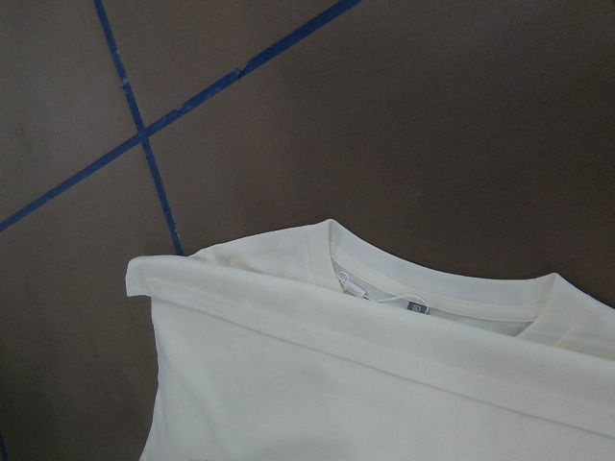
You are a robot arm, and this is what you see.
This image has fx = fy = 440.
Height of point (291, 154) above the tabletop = 0.000 meters.
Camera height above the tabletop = 0.333 meters.
